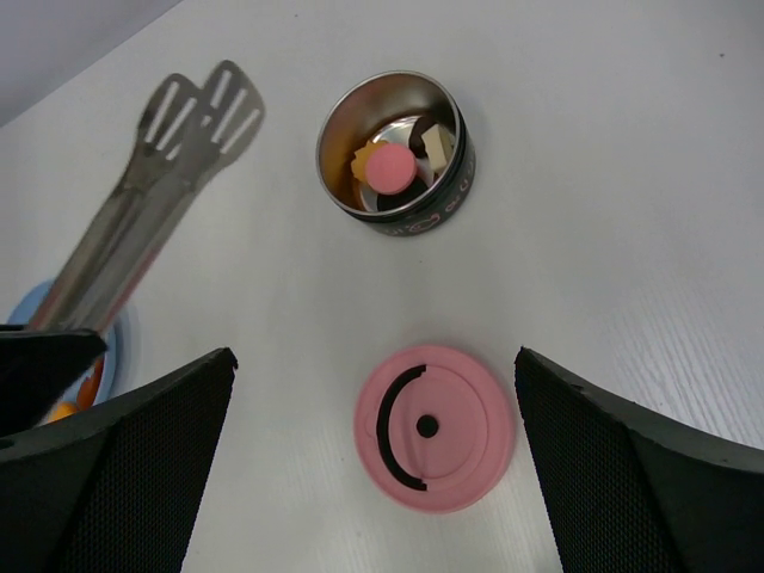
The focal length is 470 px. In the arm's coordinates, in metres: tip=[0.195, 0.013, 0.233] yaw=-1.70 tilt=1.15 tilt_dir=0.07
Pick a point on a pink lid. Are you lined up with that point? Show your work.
Pink lid: pixel (433, 424)
Where the gripper would land, going straight down: (489, 381)
Gap right in the image ≈ -0.042 m
Gap up in the image ≈ -0.031 m
Image right, in the arm's axes = (cos(yaw), sin(yaw)) = (cos(-1.70), sin(-1.70)) = (-0.129, -0.992)
Image up, in the arm's axes = (-sin(yaw), cos(yaw)) = (0.992, -0.129)
Move = gap right × image right + gap up × image up = -0.042 × (-0.129, -0.992) + (-0.031) × (0.992, -0.129) = (-0.025, 0.046) m
Goal = tip + move = (0.195, 0.013) + (-0.025, 0.046) = (0.170, 0.059) m
Length of the move = √((-0.025)² + 0.046²) = 0.052 m
Lined up (within 0.02 m)? 0.052 ≥ 0.02, so no
